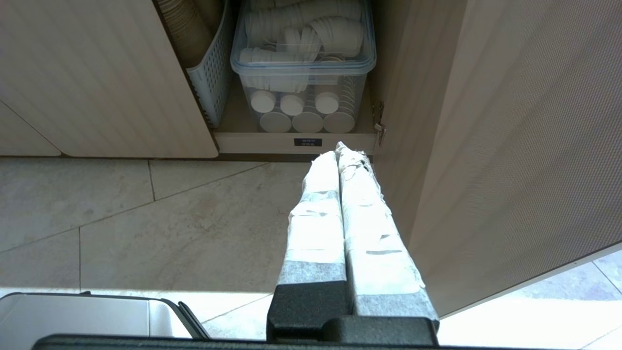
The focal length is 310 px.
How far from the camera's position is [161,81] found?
62.5 cm

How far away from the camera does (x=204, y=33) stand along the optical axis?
736 millimetres

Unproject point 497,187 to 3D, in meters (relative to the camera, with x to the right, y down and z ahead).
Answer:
(0.182, 0.012, 0.307)

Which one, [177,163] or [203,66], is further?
[177,163]

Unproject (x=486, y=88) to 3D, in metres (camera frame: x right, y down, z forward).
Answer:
(0.175, -0.088, 0.313)

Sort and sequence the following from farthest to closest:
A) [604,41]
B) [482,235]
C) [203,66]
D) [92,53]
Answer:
[203,66]
[92,53]
[482,235]
[604,41]

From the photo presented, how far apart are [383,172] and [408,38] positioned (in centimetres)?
31.4

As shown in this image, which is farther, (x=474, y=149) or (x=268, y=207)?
(x=268, y=207)

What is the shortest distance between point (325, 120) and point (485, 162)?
51.9 cm

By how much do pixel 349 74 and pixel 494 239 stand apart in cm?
43.9

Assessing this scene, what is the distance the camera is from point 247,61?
66.6 cm

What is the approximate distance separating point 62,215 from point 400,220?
859mm

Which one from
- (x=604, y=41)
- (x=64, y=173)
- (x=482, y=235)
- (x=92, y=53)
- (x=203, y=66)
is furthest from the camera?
(x=64, y=173)

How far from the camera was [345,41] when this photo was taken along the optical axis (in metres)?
0.755

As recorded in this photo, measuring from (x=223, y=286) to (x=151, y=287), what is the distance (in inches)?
6.60

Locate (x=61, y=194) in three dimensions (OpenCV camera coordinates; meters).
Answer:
(-0.689, 0.053, 0.851)

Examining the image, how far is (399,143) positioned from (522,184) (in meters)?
0.347

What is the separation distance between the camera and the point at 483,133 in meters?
0.323

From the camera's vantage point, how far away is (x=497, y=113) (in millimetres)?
299

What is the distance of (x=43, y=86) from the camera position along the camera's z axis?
639 millimetres

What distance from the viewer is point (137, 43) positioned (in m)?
0.550

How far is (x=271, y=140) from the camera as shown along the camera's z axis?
824mm

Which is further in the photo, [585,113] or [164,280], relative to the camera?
[164,280]
